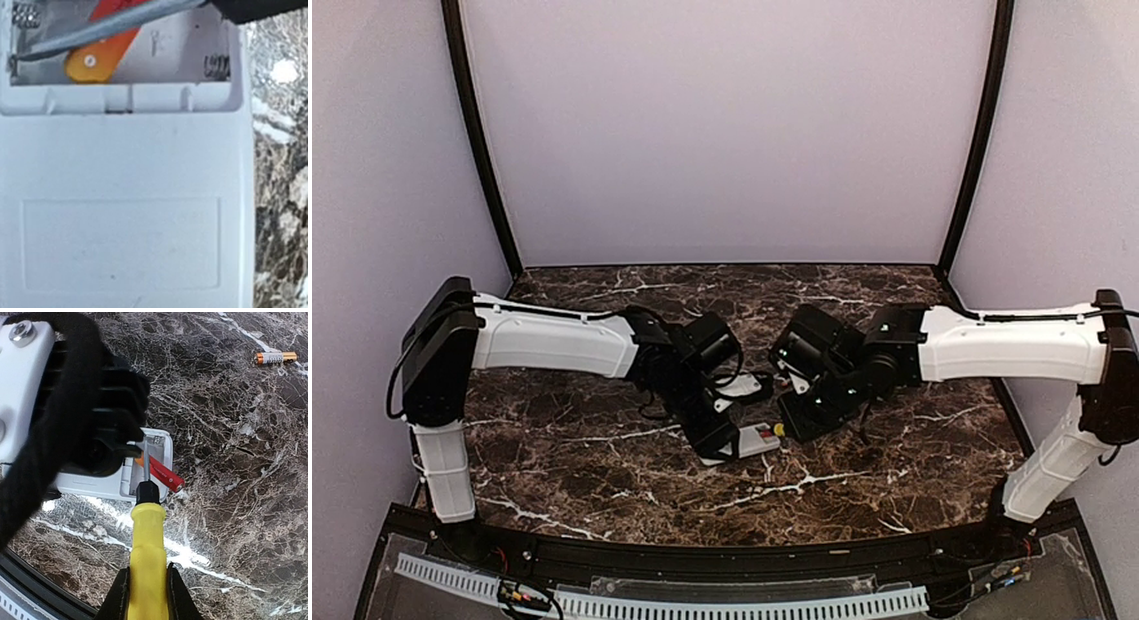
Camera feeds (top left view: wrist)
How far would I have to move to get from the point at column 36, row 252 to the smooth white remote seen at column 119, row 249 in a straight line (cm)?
1.5 centimeters

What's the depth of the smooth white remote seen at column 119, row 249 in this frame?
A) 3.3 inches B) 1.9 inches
A) 3.3 inches

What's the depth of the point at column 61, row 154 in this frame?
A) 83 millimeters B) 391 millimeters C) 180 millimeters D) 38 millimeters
A) 83 millimeters

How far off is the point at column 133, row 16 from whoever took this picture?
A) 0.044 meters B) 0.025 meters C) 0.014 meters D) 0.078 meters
D) 0.078 meters

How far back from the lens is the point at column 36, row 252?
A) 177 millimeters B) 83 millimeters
B) 83 millimeters

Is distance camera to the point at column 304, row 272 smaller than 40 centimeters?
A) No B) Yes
B) Yes

